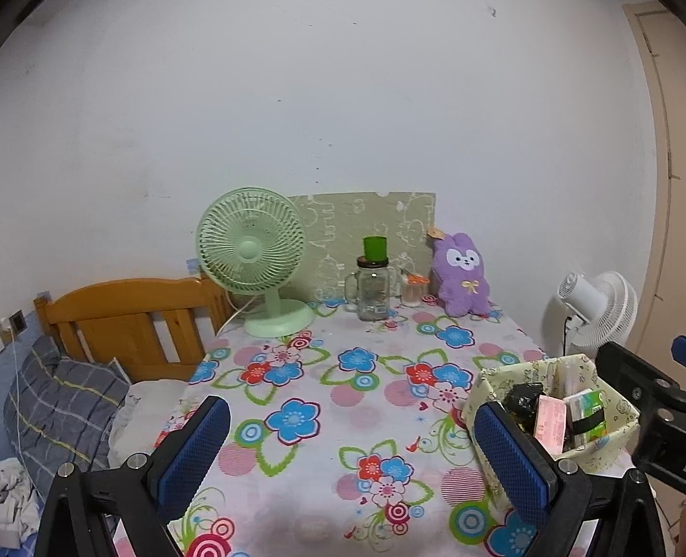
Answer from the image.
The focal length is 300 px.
Query: What depth does the camera see the point at <407, 151> at? (in millimeters)
Result: about 689 mm
Query: Tell me the distance from the viewpoint to the point at <480, 117>. (in millimeters)
Result: about 654 mm
Query: Identify whichever of the point at <180, 375> and the point at <214, 108> lies farther from the camera.
Result: the point at <180, 375>
Query: Estimate the camera's range to the point at <326, 164>. (in millimeters)
Result: about 694 mm
Query: How far apart are the point at <326, 164> and the point at <480, 76> in real space, point to point? (in millimeters)
Result: about 511 mm
Query: What's the z-distance of the point at <109, 236> from the camera? (in millimeters)
Result: about 703 mm
Query: Find the distance between the point at <480, 76> and the camera. (in millimeters)
Result: about 612 mm
Query: Checking: how far is the point at <109, 236> from the point at <180, 375>? (in millimeters)
Result: about 515 mm
